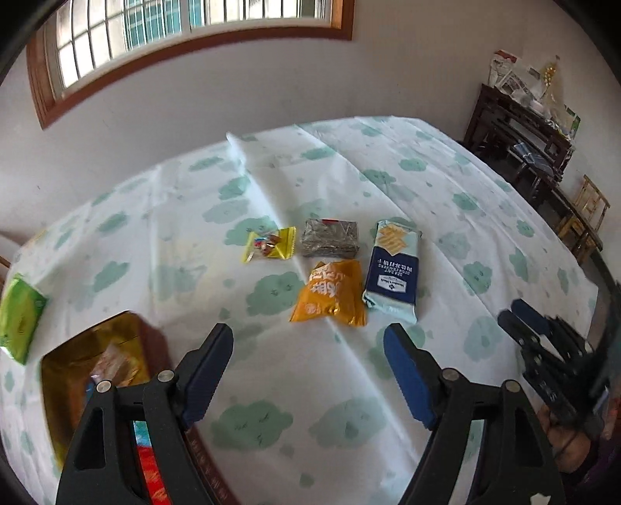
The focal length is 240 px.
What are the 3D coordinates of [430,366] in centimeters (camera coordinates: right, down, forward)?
(4.7, 4.0, 7.8)

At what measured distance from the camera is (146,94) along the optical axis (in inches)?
24.98

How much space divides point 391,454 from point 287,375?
119 millimetres

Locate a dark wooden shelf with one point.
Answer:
(520, 128)

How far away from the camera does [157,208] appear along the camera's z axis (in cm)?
31.2

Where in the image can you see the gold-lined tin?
(78,361)

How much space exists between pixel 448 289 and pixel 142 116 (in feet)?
3.94

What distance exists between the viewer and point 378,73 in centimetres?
100.2

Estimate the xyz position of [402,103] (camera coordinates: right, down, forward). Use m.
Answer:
(0.611, -1.052, 1.222)

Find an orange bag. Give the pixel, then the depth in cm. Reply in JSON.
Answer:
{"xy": [330, 297], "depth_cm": 20.3}

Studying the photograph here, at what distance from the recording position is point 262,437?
0.513ft

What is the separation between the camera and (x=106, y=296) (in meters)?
0.22

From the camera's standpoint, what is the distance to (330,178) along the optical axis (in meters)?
0.35

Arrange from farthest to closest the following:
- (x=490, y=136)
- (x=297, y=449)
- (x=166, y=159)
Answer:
(x=490, y=136) > (x=166, y=159) > (x=297, y=449)

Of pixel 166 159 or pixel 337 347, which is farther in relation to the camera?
pixel 166 159

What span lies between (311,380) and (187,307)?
0.14 m

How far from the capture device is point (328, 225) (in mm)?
257

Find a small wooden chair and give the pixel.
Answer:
(586, 206)

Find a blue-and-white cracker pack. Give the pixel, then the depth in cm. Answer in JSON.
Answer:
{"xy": [394, 272], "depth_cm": 23.6}

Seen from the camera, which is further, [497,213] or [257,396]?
[497,213]

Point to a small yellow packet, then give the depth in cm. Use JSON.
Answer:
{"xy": [269, 244], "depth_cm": 24.7}

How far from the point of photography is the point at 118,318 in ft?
0.53

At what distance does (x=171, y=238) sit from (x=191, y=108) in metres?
0.90
